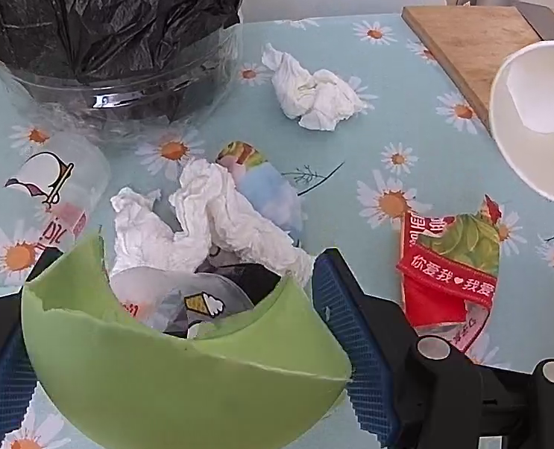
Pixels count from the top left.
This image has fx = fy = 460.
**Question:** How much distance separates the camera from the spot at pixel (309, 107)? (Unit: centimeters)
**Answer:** Roughly 39.6 cm.

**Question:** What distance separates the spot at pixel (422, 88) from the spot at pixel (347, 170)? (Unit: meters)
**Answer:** Roughly 0.157 m.

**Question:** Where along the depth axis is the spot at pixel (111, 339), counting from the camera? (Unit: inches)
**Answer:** Roughly 2.9 in.

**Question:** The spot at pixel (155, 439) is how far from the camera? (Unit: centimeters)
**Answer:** Roughly 7.9 cm.

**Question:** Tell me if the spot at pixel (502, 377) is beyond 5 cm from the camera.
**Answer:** Yes.

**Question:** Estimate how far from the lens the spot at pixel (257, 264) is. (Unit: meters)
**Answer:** Roughly 0.272 m.

